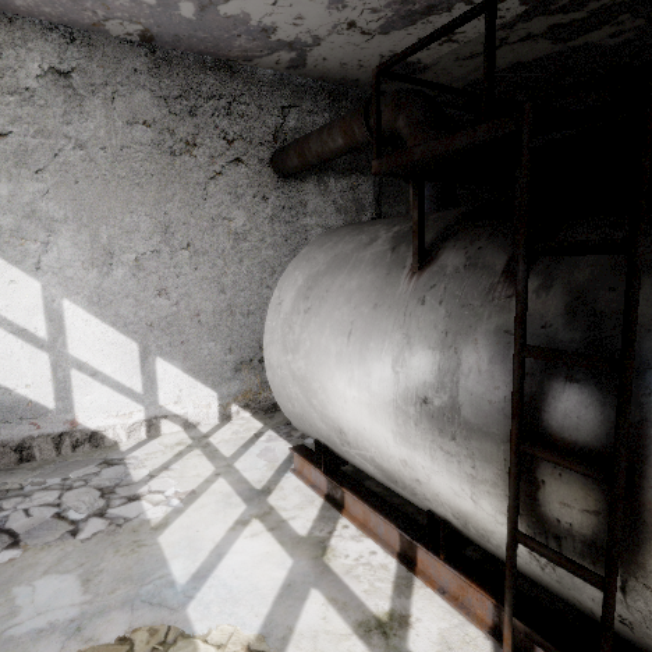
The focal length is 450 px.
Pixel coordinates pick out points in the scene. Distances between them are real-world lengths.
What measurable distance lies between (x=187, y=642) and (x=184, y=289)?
5.92 m

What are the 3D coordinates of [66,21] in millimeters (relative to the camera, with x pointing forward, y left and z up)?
(6881, 4001, 4684)

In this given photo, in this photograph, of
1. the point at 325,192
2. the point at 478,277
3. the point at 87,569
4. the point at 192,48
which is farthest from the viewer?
the point at 325,192

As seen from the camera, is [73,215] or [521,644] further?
[73,215]

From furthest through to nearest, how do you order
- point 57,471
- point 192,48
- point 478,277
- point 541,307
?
1. point 192,48
2. point 57,471
3. point 478,277
4. point 541,307

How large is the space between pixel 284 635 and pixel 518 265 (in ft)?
11.6

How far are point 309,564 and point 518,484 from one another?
8.98 ft

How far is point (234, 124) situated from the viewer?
28.0ft

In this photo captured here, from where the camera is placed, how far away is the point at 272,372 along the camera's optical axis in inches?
244

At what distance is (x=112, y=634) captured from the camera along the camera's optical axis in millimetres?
3836

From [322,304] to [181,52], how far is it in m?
5.92

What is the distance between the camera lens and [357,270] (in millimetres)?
4892

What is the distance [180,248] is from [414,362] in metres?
5.93

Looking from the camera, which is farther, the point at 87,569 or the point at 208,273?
the point at 208,273

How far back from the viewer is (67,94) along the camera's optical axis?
7.09 metres

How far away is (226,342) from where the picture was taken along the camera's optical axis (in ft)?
29.2

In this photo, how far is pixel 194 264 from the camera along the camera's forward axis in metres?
8.41

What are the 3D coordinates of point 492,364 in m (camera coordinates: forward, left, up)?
(3.10, -1.16, -0.27)

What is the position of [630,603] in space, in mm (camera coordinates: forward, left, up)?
(2552, -1745, -1595)

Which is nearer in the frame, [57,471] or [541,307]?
[541,307]

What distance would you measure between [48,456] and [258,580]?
5.01m

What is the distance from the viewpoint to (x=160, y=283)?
8.13 meters

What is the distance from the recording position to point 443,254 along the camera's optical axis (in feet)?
13.0
